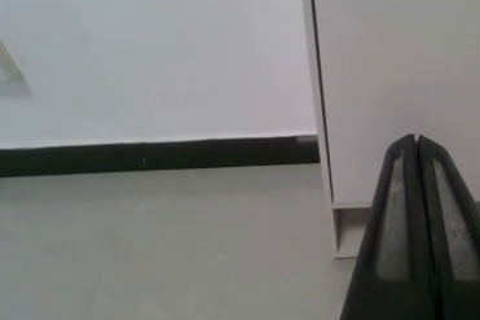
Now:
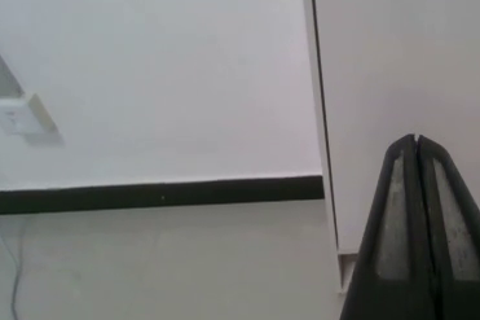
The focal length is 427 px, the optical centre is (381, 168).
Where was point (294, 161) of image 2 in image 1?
[286, 118]
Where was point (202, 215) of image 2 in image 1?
[186, 179]
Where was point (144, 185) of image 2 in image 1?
[122, 146]
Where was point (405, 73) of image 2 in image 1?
out of view
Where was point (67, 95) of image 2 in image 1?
[32, 36]
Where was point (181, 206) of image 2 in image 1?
[164, 170]
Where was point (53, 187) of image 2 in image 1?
[22, 147]
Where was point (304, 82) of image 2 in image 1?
[296, 22]
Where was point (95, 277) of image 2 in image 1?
[66, 244]
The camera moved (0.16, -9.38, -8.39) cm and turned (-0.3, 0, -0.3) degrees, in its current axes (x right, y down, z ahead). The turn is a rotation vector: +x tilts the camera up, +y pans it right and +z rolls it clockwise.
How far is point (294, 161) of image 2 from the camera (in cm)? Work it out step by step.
In image 1: (286, 118)
Lens distortion: small
Corrected for the turn = (286, 118) rotated by (0.3, 0, 0.3) degrees = (286, 115)
Shift in y = 115 - 161 = -46 px
Pixels from centre = 115 - 168 = -53 px
Depth = (focal length · move down - pixels from centre · move ahead) / shift = (427 · (-9.38) - (-53) · (-8.39)) / (-46) = (-4005.26 - 444.67) / (-46) = -4449.93 / (-46) = 96.7 cm
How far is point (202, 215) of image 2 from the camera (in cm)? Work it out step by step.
In image 1: (186, 179)
Lens distortion: small
Corrected for the turn = (186, 179) rotated by (0.3, 0, 0.3) degrees = (186, 176)
Shift in y = 176 - 215 = -39 px
Pixels from centre = 176 - 168 = 8 px
Depth = (focal length · move down - pixels from centre · move ahead) / shift = (427 · (-9.38) - 8 · (-8.39)) / (-39) = (-4005.26 - (-67.12)) / (-39) = -3938.14 / (-39) = 101.0 cm
